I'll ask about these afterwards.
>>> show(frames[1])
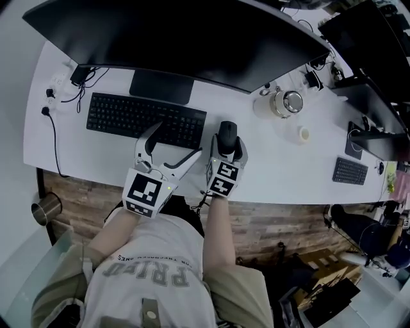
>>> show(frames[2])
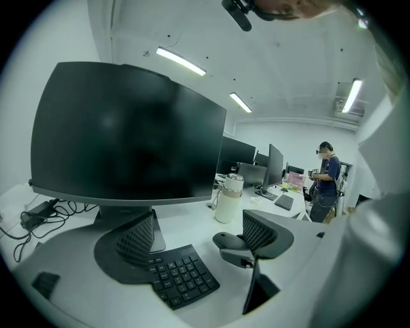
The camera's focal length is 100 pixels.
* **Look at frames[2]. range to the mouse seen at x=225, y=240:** 20.6 centimeters
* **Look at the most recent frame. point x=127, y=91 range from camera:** 14.4 centimeters
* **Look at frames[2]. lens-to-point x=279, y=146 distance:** 308.0 centimeters
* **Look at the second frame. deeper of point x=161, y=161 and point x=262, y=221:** point x=161, y=161
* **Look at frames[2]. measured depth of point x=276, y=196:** 80.8 centimeters
